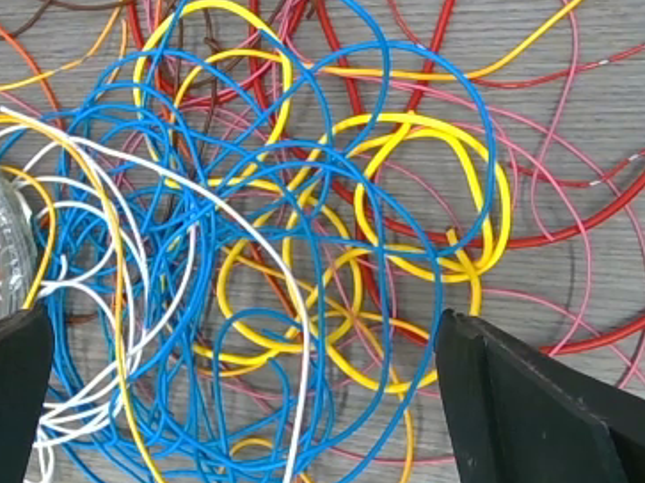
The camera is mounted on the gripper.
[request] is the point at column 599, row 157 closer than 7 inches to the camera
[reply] no
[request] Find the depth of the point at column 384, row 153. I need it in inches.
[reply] 9.2 inches
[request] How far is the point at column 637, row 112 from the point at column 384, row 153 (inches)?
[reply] 3.4 inches
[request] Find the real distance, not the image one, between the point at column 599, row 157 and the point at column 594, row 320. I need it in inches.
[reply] 2.2 inches
